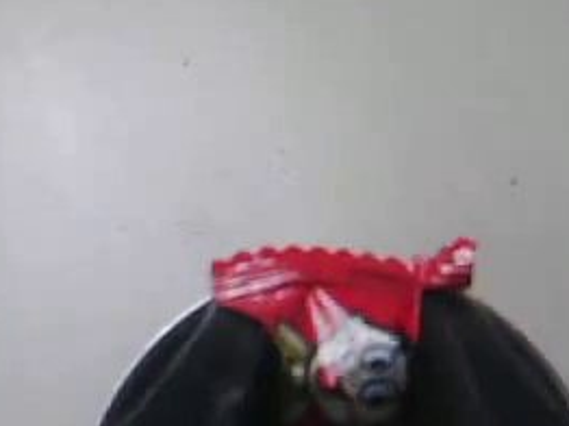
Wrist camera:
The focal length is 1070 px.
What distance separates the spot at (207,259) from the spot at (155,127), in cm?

4.2 centimetres

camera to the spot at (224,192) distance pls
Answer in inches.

10.2 inches

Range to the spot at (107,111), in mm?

275 millimetres

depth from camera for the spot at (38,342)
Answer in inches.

9.5 inches

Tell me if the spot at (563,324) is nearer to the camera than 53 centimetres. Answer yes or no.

yes

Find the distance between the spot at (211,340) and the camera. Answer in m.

0.105 metres

